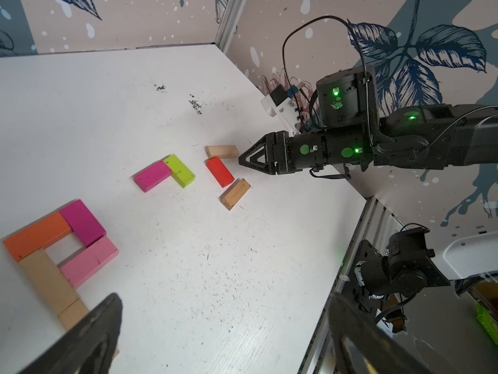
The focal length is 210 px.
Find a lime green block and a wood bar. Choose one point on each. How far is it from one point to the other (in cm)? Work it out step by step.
Lime green block: at (180, 170), depth ≈ 39.4 cm
Wood bar: at (48, 279), depth ≈ 24.3 cm
Difference across the image ≈ 17.6 cm
Depth difference = 39.4 - 24.3 = 15.1 cm
Straight-line distance = √(difference across the image² + depth difference²) = √(17.6² + 15.1²) = 23.2 cm
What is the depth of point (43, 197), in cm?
29.6
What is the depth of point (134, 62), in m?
0.525
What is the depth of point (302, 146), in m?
0.343
